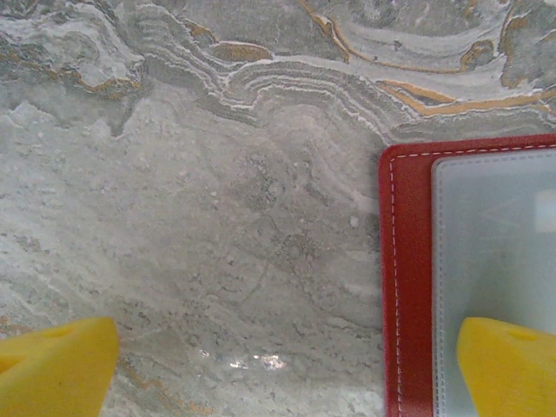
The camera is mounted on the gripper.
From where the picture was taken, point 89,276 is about 10.2 centimeters away.
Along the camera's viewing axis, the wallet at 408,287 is 9.7 centimeters out.
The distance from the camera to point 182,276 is 10.1 centimeters.
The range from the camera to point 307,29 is 9.4 centimeters.
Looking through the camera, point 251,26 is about 9.4 centimeters away.
